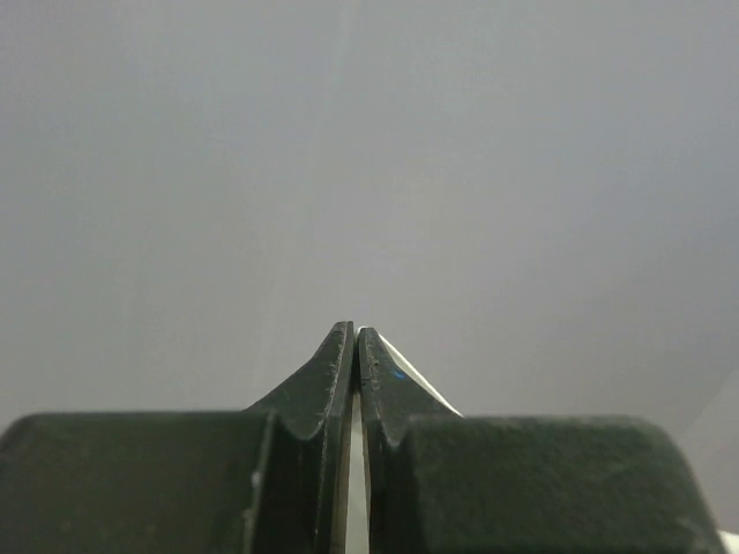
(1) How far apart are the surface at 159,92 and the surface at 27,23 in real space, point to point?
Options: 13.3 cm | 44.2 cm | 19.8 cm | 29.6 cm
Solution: 13.3 cm
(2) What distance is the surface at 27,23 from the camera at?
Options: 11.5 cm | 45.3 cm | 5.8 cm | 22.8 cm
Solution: 45.3 cm
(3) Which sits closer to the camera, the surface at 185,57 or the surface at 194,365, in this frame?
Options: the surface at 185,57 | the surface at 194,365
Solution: the surface at 185,57
